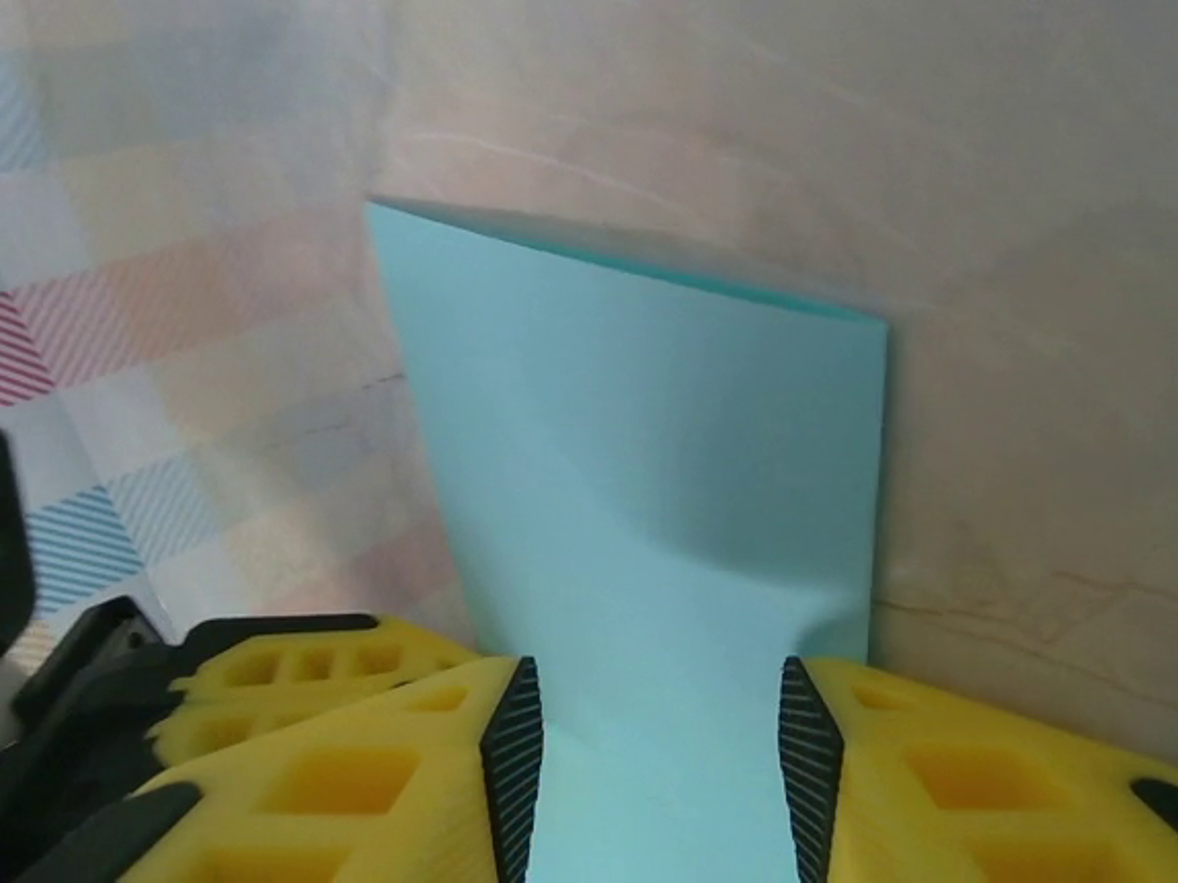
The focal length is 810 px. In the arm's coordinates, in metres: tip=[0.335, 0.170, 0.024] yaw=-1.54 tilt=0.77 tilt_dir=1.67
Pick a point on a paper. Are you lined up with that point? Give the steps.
Paper: pixel (653, 442)
Spot straight below the gripper: (743, 626)
Offset right in the picture: about -0.015 m
Offset up in the picture: about 0.020 m
Picture right, in the arm's axes = (cos(yaw), sin(yaw)) = (cos(-1.54), sin(-1.54)) = (0.031, -1.000)
Picture up, in the arm's axes = (-sin(yaw), cos(yaw)) = (1.000, 0.031)
Move = offset right * picture right + offset up * picture up = -0.015 * (0.031, -1.000) + 0.020 * (1.000, 0.031) = (0.020, 0.016) m
Goal = tip + move = (0.335, 0.170) + (0.020, 0.016) = (0.355, 0.186) m
Length of the move = sqrt(0.020^2 + 0.016^2) = 0.026 m
Lined up (within 0.02 m)? 0.026 >= 0.02, so no
